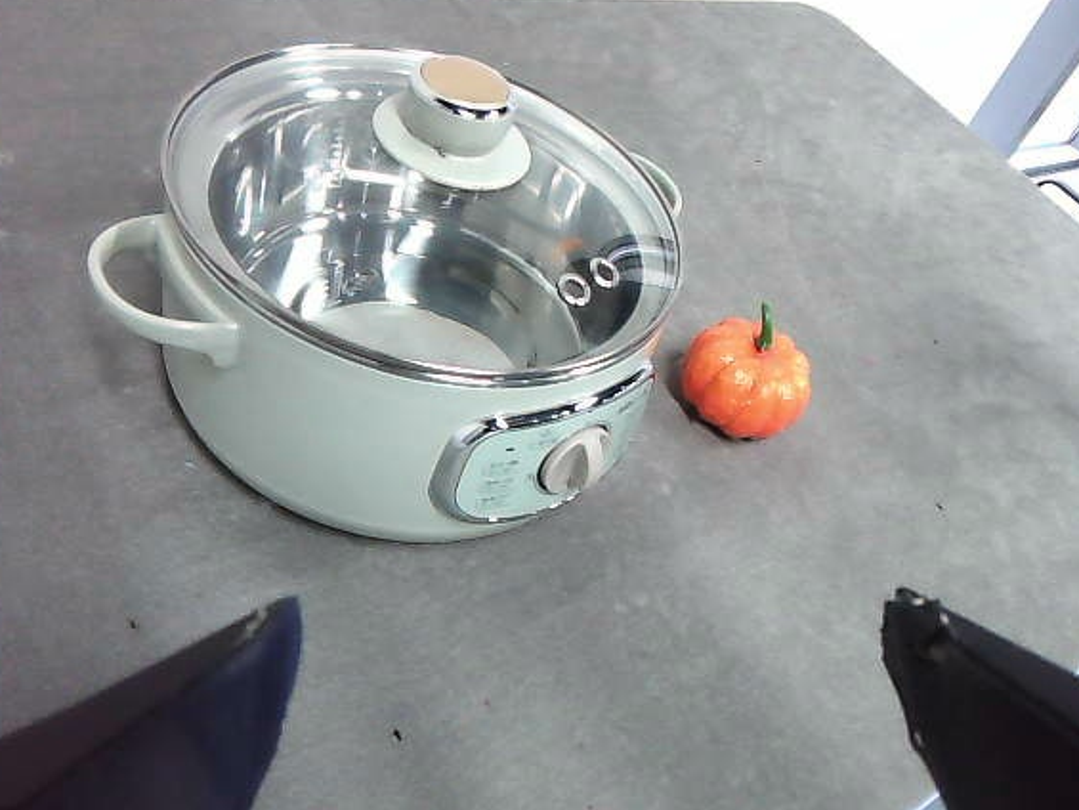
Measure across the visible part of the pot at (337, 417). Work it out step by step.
True size ≈ 23.7 cm
Edge pixels: (160, 150), (629, 431)
Size in pixels = sqrt((629 - 160)^2 + (431 - 150)^2) = 547 px
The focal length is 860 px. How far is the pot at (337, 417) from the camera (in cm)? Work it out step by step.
Depth = focal length * true size / size in pixels = 860 * 23.7 / 547 = 37.3 cm
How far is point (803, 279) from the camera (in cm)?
71.6
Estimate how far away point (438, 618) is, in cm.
42.5
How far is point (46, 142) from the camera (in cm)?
55.2
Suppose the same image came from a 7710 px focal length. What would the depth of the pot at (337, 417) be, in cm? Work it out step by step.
Depth = focal length * true size / size in pixels = 7710 * 23.7 / 547 = 334.1 cm
